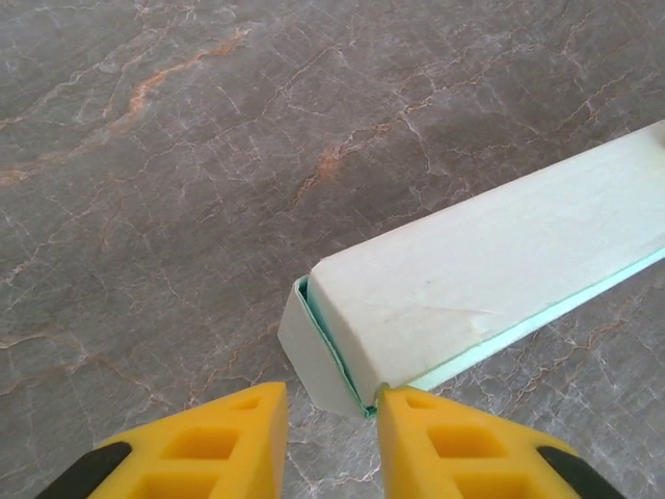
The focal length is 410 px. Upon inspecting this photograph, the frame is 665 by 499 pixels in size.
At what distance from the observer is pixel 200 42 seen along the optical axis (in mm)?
248

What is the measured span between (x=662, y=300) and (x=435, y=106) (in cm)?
18.1

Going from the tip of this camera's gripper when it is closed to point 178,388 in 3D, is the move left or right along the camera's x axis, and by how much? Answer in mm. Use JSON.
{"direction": "left", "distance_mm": 70}

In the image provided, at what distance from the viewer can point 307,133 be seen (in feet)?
0.788

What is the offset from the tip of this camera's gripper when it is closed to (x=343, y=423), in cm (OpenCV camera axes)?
(0.6, 4.8, 10.1)

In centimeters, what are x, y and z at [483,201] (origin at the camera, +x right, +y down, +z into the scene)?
(4.6, -1.4, 12.0)

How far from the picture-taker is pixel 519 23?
0.300 meters

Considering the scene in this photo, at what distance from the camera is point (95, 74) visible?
23.0cm

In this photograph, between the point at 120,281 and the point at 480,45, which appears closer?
the point at 120,281

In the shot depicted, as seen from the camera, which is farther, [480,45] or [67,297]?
[480,45]

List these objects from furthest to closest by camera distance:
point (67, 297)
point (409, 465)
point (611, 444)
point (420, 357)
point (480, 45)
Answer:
point (480, 45) > point (611, 444) > point (67, 297) > point (420, 357) > point (409, 465)

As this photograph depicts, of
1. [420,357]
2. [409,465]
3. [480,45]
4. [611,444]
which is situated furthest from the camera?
[480,45]

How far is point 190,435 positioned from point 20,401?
0.155 m

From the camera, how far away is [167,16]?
25.1 cm

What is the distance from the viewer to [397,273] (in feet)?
0.355

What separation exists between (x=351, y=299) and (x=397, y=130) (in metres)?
0.175

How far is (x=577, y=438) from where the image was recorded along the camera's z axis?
0.209 meters

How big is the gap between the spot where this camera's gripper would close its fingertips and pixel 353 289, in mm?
28

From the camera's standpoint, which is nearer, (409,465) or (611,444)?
(409,465)

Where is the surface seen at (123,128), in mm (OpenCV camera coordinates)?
(-112, -67, 222)

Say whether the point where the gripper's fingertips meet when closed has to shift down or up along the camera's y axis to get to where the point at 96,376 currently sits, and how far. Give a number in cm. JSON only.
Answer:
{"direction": "down", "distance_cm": 2.2}

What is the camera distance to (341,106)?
0.250 metres

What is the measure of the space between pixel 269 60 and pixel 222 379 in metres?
0.189

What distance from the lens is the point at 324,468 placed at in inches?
7.32

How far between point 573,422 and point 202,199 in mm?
228

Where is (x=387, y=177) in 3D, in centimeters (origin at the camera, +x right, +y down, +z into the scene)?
(3.5, -4.3, 24.0)

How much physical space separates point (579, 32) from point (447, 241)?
297 millimetres
